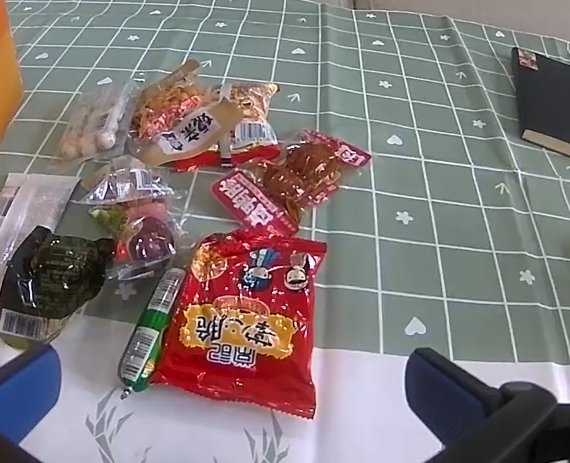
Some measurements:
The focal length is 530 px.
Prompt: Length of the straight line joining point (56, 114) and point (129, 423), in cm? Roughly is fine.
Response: 32 centimeters.

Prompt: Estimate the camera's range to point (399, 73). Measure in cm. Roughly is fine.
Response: 57 centimeters.

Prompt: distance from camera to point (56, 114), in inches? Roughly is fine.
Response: 18 inches.

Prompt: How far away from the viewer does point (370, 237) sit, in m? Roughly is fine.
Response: 0.40 meters.

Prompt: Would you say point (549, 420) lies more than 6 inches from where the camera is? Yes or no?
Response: No.

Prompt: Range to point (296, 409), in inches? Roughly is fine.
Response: 11 inches.

